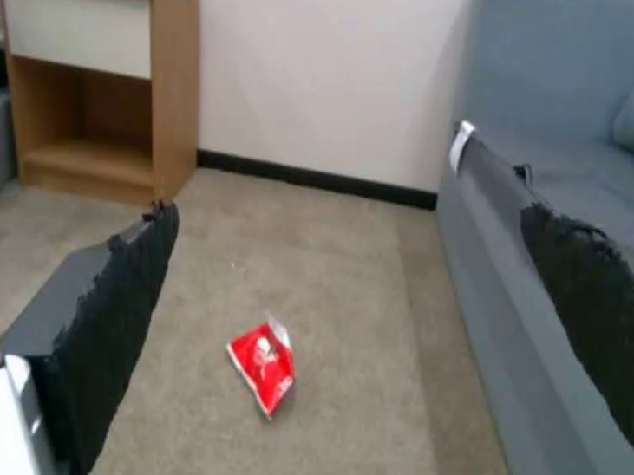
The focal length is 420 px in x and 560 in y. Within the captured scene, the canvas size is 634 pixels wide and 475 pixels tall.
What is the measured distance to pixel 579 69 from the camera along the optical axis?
109.0 cm

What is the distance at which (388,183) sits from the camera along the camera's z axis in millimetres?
1413

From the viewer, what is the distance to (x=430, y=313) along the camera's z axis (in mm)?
972

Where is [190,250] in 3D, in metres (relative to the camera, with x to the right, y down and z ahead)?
(-0.310, 0.024, 1.040)

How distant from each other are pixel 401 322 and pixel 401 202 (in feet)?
1.816

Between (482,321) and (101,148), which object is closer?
(482,321)

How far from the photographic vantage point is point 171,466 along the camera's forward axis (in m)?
0.604

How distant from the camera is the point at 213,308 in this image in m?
0.884

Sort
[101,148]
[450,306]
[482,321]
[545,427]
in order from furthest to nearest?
[101,148] > [450,306] > [482,321] > [545,427]

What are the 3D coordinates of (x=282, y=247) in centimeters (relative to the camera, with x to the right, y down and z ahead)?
(-9.0, 1.9, 110.7)

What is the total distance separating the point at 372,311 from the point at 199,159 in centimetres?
79.0

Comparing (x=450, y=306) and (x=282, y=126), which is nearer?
(x=450, y=306)

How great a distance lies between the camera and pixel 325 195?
139.2 cm

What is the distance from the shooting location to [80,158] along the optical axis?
119.6 cm

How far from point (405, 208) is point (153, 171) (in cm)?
78.2

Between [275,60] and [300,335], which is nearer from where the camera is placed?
[300,335]

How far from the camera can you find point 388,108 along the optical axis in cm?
134.2

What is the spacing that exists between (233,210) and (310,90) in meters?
0.384

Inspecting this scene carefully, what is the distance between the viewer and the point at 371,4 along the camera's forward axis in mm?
1256

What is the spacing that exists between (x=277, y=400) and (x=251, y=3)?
96.3 centimetres

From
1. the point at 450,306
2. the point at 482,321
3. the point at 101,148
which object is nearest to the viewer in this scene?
the point at 482,321

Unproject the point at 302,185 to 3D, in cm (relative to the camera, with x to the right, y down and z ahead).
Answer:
(-5.0, -13.2, 143.6)

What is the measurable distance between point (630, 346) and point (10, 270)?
41.66 inches
